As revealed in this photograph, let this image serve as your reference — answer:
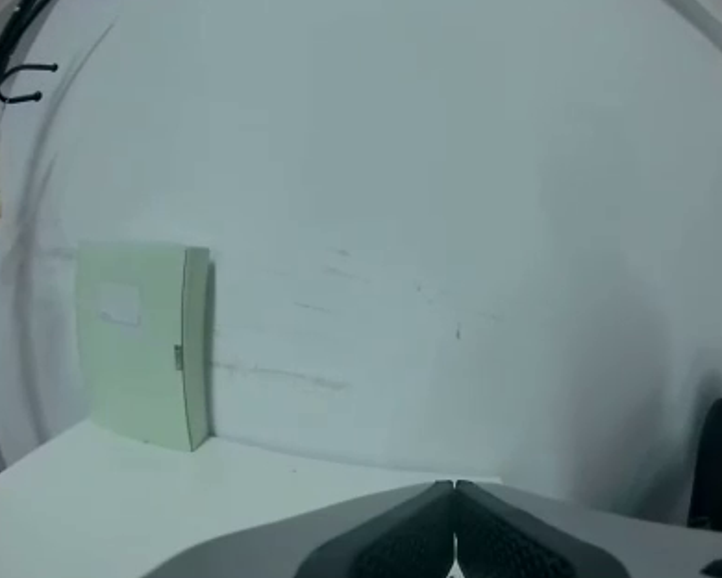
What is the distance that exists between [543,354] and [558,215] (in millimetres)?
241

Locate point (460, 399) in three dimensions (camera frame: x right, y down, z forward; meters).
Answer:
(0.155, 0.179, 0.409)

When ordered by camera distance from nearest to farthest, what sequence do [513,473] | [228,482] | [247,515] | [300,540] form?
[300,540] → [247,515] → [228,482] → [513,473]

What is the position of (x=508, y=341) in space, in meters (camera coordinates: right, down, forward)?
(0.232, 0.081, 0.398)

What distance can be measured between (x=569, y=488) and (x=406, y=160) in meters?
0.703

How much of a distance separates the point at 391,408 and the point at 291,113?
500 millimetres

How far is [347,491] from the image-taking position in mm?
361

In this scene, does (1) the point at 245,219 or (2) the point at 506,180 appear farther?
(1) the point at 245,219

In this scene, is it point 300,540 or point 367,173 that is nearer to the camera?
point 300,540

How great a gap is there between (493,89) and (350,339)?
478 mm

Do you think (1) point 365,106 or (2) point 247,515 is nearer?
(2) point 247,515

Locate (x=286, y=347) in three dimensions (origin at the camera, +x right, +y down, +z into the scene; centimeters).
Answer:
(-11.9, 8.8, 44.7)

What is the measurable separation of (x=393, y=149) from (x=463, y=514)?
1.499 ft

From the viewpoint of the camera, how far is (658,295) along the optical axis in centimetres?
35.4

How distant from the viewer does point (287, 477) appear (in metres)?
0.384

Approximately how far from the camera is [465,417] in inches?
16.03

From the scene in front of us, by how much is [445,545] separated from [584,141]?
599 mm

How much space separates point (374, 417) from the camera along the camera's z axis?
1.404 ft

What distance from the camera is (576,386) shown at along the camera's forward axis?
378 mm

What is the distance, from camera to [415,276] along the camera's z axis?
41.9 cm

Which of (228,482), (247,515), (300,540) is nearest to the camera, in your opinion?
(300,540)

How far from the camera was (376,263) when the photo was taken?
0.426 m

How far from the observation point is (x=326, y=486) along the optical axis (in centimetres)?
37.1
